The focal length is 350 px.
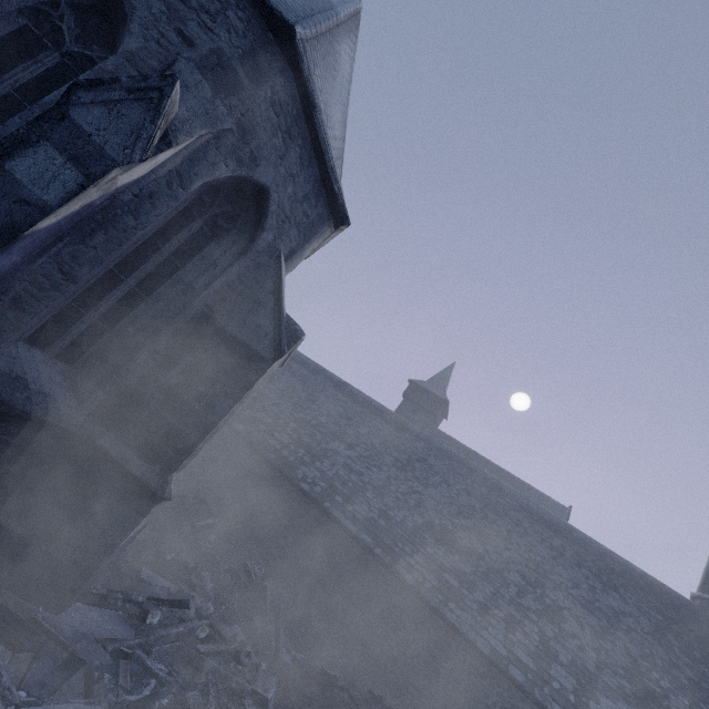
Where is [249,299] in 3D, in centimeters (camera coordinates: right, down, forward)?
(-171, -90, 580)

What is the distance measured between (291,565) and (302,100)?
13577mm

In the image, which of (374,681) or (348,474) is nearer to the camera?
(374,681)

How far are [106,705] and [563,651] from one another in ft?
41.4

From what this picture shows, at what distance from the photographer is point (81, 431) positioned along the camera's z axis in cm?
474

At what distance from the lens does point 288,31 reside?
4.24m

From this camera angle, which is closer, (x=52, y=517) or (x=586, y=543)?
(x=52, y=517)

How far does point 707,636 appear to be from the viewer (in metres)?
13.2

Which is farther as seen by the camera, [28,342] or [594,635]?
[594,635]

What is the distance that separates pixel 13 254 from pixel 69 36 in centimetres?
288

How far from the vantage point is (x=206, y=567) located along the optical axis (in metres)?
9.00

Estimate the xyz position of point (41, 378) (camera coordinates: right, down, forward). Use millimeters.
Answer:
(-3745, 285, 4242)

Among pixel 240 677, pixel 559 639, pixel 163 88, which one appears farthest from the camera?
pixel 559 639

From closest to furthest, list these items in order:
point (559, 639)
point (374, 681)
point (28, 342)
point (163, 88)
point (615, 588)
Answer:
point (163, 88) < point (28, 342) < point (374, 681) < point (559, 639) < point (615, 588)

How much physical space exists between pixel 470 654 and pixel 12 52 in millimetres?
15413

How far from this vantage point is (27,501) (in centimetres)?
455

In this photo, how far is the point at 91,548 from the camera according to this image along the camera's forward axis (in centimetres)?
454

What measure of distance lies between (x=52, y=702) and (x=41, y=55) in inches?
277

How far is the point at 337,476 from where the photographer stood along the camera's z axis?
589 inches

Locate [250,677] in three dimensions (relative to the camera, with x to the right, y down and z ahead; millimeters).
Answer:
(-1743, 5434, 5965)

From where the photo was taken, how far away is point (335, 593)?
11.9 metres

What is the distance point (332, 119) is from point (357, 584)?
519 inches

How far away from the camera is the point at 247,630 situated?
7750 millimetres
